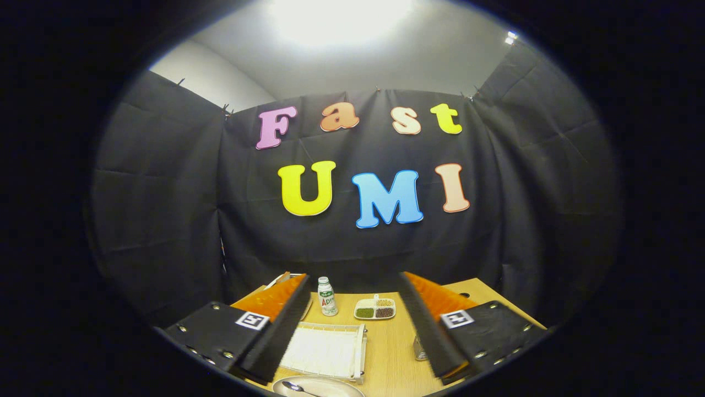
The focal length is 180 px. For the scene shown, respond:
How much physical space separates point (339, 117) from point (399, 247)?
0.920 meters

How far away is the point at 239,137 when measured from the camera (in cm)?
93.3

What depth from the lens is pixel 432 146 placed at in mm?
953

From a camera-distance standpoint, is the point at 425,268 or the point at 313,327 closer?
the point at 313,327

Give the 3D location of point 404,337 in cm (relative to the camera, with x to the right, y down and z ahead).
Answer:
(14.1, 45.0, 38.0)

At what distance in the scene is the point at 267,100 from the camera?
178.7 centimetres

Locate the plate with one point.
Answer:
[319, 387]

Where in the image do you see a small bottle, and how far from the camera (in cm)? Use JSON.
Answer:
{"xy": [327, 296], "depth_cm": 54.5}

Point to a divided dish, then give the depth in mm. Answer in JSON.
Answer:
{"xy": [375, 309], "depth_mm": 574}

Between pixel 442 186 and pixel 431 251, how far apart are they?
16.16 inches

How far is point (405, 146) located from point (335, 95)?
0.640 meters

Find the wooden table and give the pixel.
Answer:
[394, 353]

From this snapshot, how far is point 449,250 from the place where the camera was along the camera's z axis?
868mm

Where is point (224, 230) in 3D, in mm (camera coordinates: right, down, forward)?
(-805, 176, 876)

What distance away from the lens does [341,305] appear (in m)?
0.643

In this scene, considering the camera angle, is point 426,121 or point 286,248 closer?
point 286,248

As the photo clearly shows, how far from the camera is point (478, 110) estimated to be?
0.912 m

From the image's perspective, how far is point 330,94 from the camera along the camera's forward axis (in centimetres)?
100.5

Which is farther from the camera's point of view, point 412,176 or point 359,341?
point 412,176

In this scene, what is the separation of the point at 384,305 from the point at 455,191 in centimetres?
77.0

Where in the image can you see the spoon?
(294,386)

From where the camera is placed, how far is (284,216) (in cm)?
89.3

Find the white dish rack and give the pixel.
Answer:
[326,350]
